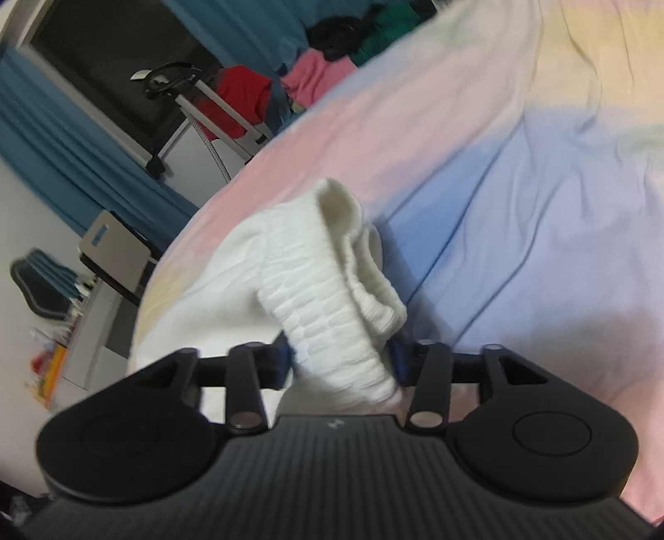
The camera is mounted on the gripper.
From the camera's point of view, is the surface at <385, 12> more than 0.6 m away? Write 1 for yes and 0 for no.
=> 1
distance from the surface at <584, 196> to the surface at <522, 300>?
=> 0.086 m.
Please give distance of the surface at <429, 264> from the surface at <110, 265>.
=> 1.444 m.
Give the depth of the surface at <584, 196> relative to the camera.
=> 0.154 m.
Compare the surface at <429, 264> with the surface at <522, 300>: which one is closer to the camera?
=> The surface at <522, 300>.
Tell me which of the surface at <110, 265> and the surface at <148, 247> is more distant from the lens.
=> The surface at <148, 247>.
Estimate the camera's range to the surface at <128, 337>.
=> 1.526 m.
